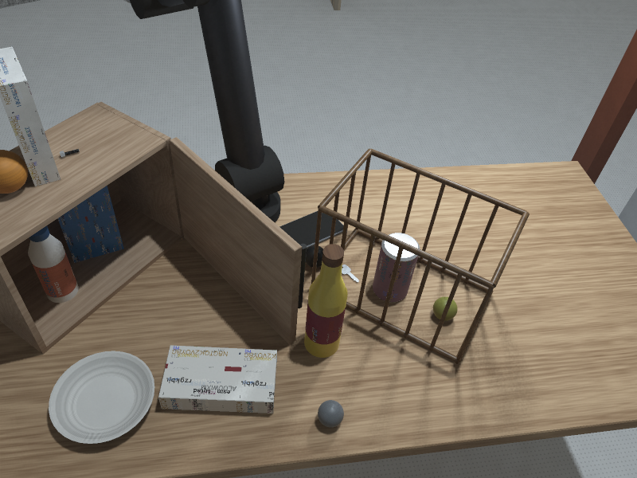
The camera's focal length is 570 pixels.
Q: the depth at the bottle at x=52, y=266? Reply in plain English.
A: It's roughly 0.909 m from the lens.
Q: the depth at the can at x=388, y=267? Reply in plain English.
A: It's roughly 0.969 m from the lens.
Q: the depth at the ball at x=440, y=306? Reply in plain English.
A: It's roughly 0.989 m from the lens.
